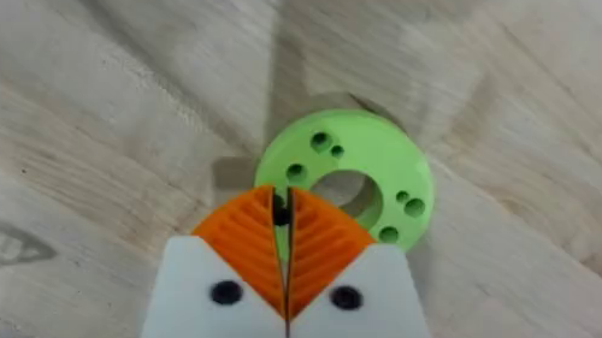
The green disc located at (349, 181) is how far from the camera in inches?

9.1 in.

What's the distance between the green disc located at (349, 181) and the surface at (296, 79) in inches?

2.3 in.

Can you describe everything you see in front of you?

My white gripper with ridged orange fingertips reaches in from the bottom of the view, with a black dot on each side. Just beyond the fingertips is a bright green ring with a large central opening and several smaller holes. It rests on a pale, wood-grained surface with soft shadows around it.

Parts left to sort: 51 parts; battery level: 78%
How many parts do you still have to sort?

51 parts

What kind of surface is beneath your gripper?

A pale, wood-grained surface

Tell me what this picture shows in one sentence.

The picture shows my orange-tipped gripper fingers at a green ring-shaped part with holes in it, lying on a light wood-look surface.

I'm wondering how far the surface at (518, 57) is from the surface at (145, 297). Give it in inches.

9.3 in.

